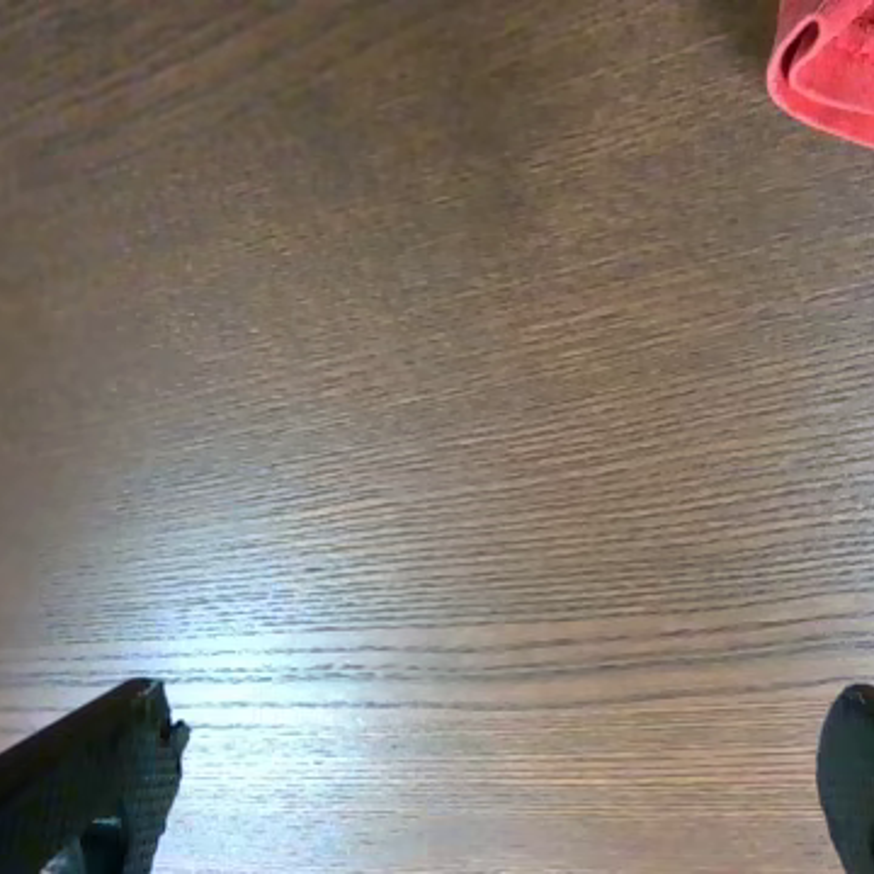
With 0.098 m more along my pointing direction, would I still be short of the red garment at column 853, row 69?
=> Nope.
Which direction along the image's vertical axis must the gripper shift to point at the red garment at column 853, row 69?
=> Up.
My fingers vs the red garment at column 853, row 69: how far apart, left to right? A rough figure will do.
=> Right 0.06 m.
